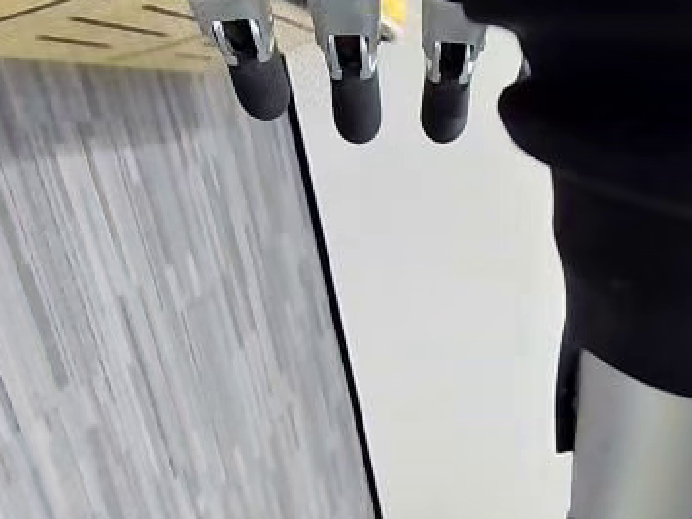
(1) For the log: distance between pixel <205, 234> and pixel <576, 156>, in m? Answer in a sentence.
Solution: I'd say 1.63 metres.
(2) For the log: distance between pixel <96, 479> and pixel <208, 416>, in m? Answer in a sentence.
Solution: I'd say 0.41 metres.
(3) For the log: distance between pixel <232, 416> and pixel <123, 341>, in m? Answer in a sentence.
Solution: I'd say 0.49 metres.
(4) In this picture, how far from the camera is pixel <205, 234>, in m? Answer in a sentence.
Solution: That's 1.64 metres.
